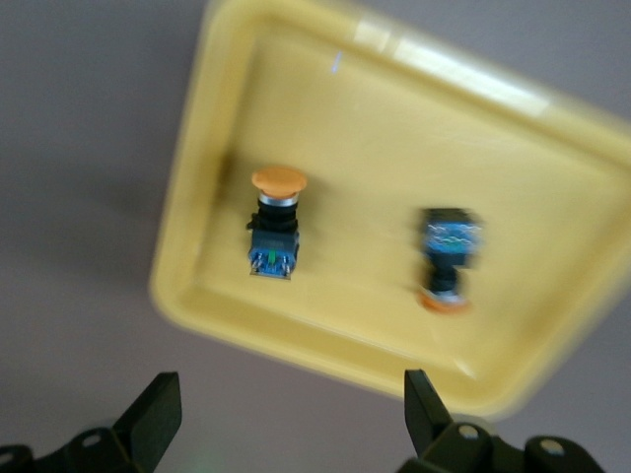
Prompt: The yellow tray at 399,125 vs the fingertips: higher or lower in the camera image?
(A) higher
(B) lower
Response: A

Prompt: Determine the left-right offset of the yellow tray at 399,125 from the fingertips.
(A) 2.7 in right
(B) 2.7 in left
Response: A

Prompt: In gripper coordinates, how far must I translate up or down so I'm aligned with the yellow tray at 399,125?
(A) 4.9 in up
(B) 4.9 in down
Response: A

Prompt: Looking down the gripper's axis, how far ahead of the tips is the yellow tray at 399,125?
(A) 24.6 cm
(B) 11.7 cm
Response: B

